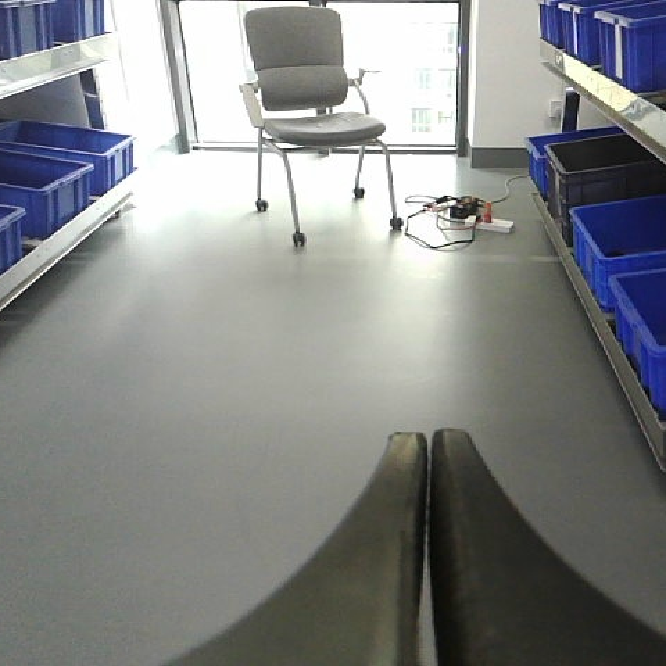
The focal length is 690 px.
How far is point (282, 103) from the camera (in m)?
3.11
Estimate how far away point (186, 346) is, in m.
2.12
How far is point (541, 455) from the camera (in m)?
1.62
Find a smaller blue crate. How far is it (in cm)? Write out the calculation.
Location: (6, 235)
Endpoints: (4, 206), (4, 271)
Size in pixels = 271 - 206 = 65 px
Physical size ≈ 20.3 cm
Depth = focal length * physical size / size in pixels = 690 * 20.3 / 65 = 215.5 cm
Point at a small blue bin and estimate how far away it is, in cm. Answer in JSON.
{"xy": [43, 200], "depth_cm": 225.2}
